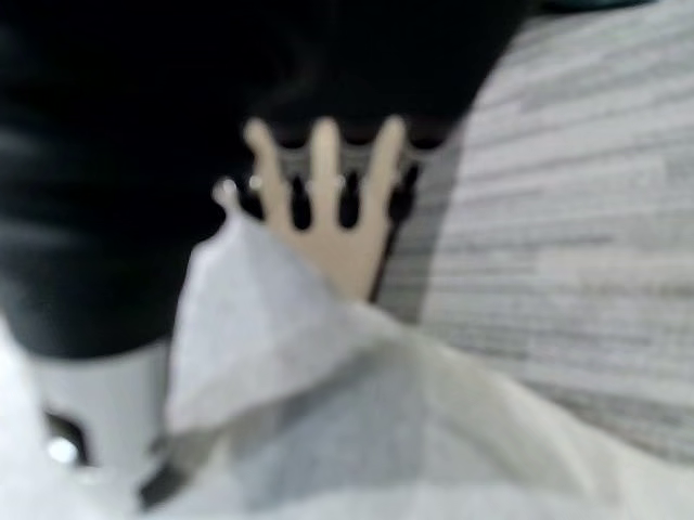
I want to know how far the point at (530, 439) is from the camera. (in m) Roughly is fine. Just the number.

0.12

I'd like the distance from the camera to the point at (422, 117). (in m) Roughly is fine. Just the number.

0.08

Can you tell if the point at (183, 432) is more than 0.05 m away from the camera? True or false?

true

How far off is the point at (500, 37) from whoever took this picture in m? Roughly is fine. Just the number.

0.07

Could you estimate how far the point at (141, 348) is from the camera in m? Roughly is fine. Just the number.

0.07

